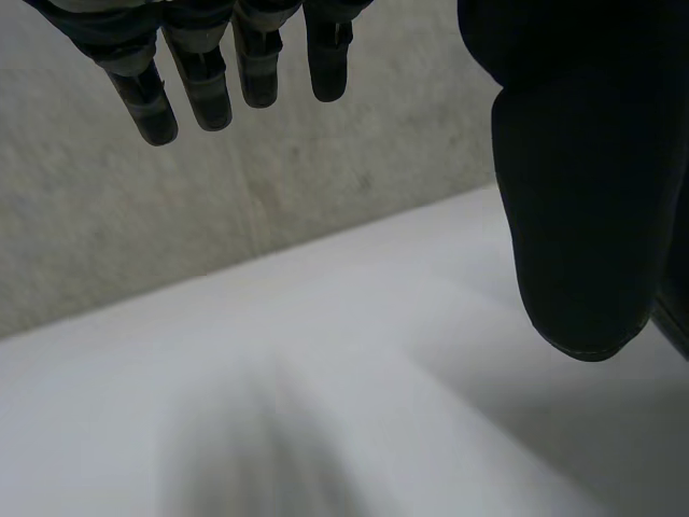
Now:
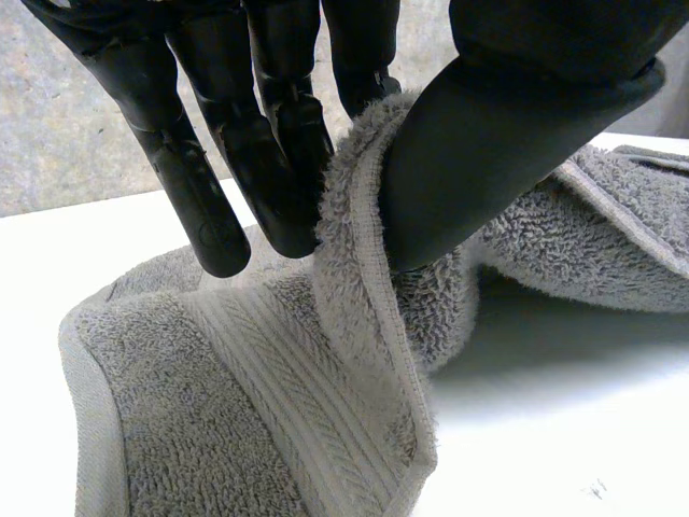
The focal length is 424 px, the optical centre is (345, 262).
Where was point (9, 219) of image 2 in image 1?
[9, 341]
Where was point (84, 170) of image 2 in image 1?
[85, 279]
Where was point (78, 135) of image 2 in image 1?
[76, 244]
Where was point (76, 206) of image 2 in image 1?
[79, 316]
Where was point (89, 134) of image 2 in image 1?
[88, 241]
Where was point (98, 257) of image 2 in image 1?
[107, 388]
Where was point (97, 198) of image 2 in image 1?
[100, 305]
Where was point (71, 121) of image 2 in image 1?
[68, 231]
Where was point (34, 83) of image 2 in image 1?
[29, 200]
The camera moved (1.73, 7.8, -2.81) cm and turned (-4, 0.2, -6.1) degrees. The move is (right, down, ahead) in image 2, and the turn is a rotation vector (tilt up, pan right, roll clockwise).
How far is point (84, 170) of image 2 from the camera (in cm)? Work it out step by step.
In image 1: (85, 279)
Lens distortion: small
With the camera's turn undone = (85, 279) rotated by (4, -0.2, 6.1) degrees = (84, 222)
Disparity in y = 222 - 170 = 52 px
Pixels from centre = 222 - 262 = -40 px
Depth = (focal length · move down - pixels from centre · move ahead) / disparity = (424 · 7.8 - (-40) · (-2.81)) / 52 = (3307.2 - 112.4) / 52 = 3194.8 / 52 = 61.4 cm
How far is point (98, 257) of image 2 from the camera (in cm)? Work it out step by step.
In image 1: (107, 388)
Lens distortion: small
With the camera's turn undone = (107, 388) rotated by (4, -0.2, 6.1) degrees = (99, 331)
Disparity in y = 331 - 257 = 74 px
Pixels from centre = 331 - 262 = 69 px
Depth = (focal length · move down - pixels from centre · move ahead) / disparity = (424 · 7.8 - 69 · (-2.81)) / 74 = (3307.2 - (-193.89)) / 74 = 3501.09 / 74 = 47.3 cm
